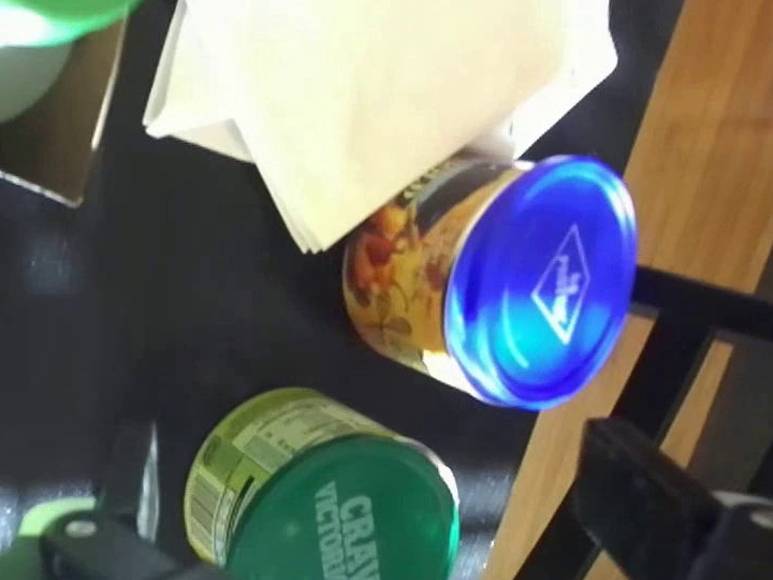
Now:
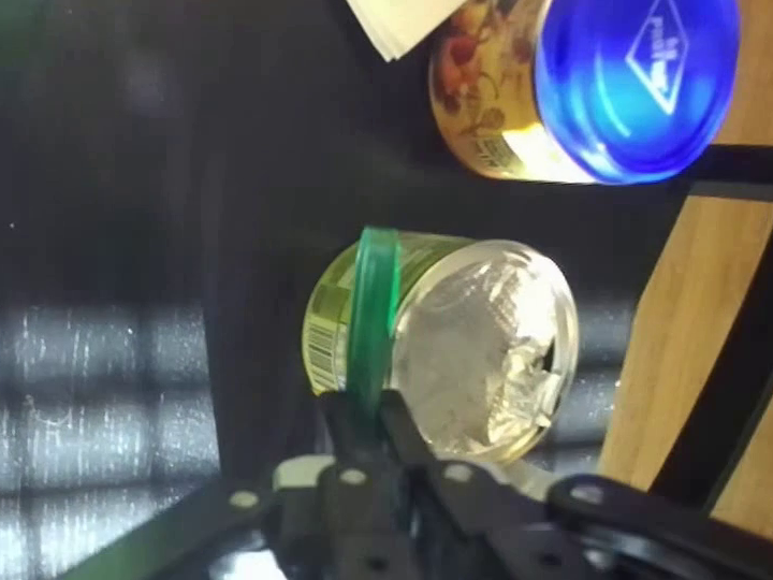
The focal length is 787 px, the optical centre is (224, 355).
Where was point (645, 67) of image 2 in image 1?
[548, 301]
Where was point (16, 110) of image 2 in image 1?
out of view
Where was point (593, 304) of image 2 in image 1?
[477, 472]
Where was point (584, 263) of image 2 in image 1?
[474, 434]
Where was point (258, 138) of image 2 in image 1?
[163, 317]
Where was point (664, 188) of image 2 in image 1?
hidden
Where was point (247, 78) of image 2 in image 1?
[157, 259]
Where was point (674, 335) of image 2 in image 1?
hidden
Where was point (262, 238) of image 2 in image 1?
[158, 416]
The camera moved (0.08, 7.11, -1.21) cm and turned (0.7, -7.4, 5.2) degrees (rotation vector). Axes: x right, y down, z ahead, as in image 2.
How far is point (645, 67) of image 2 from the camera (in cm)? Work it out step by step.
Same point in image 1: (548, 301)
Lens distortion: small
Without the rotation = (548, 301) rotated by (-0.7, 7.4, -5.2) degrees = (667, 272)
Shift in y = 272 − 67 = 205 px
Pixels from centre = 272 − 355 = -83 px
Depth = (focal length × move down − pixels from centre × move ahead) ÷ shift = (787 × 7.11 − (-83) × (-1.21)) ÷ 205 = (5595.57 − 100.43) ÷ 205 = 5495.14 ÷ 205 = 26.8 cm
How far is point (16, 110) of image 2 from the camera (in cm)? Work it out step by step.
Same point in image 1: out of view, so can't triangulate
Depth by eye ≈ 25.9 cm
